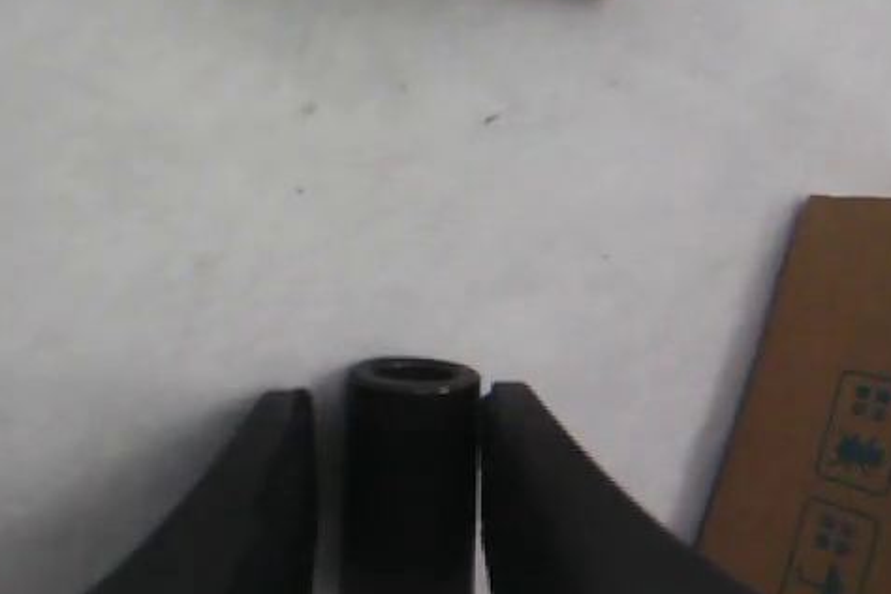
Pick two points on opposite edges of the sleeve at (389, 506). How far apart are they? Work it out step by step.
Physical size ≈ 1.6 cm
Edge pixels: (340, 505), (473, 509)
Size in pixels = √((473 - 340)² + (509 - 505)²) = 133 px
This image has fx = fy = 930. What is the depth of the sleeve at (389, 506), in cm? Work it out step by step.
Depth = focal length × physical size / size in pixels = 930 × 1.6 / 133 = 11.2 cm
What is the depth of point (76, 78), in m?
0.10
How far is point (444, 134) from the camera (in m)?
0.12
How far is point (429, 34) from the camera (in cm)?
11.9
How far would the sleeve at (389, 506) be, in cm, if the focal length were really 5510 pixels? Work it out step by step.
Depth = focal length × physical size / size in pixels = 5510 × 1.6 / 133 = 66.3 cm
